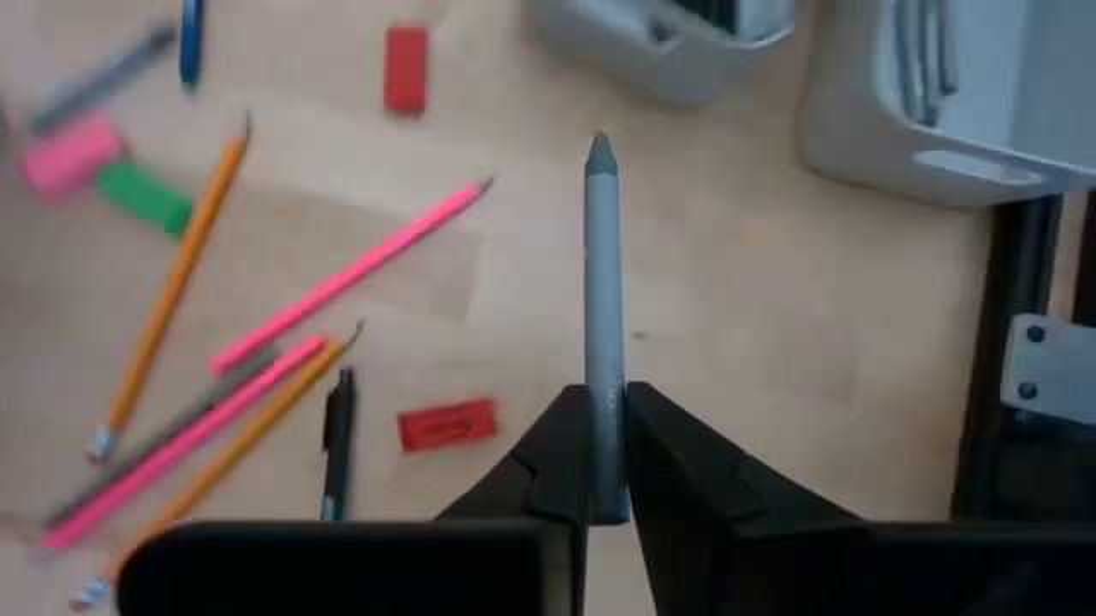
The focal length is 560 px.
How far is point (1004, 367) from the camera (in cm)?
30.8
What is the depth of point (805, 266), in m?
0.318
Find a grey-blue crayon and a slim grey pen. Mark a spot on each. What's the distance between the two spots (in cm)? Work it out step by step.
Grey-blue crayon: at (108, 77), depth ≈ 28.2 cm
Slim grey pen: at (261, 360), depth ≈ 27.8 cm
Difference across the image ≈ 16.6 cm
Depth difference = 28.2 - 27.8 = 0.4 cm
Distance = √(difference across the image² + depth difference²) = √(16.6² + 0.4²) = 16.6 cm
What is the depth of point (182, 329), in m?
0.277
